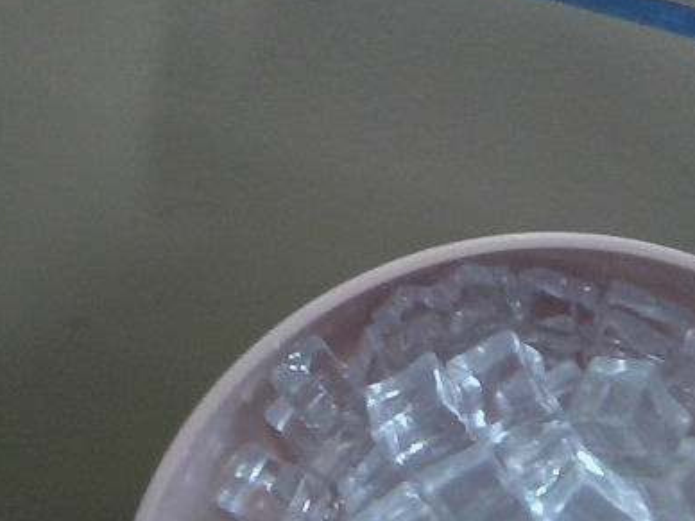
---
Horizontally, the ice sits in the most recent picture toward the right.
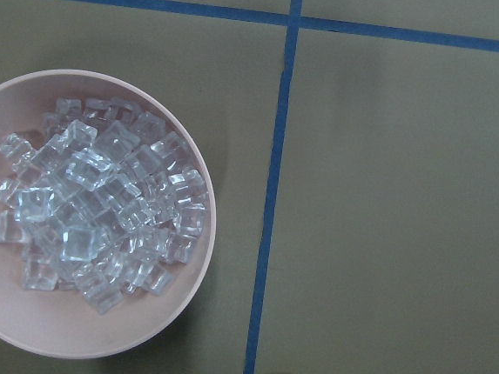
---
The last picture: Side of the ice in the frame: left.
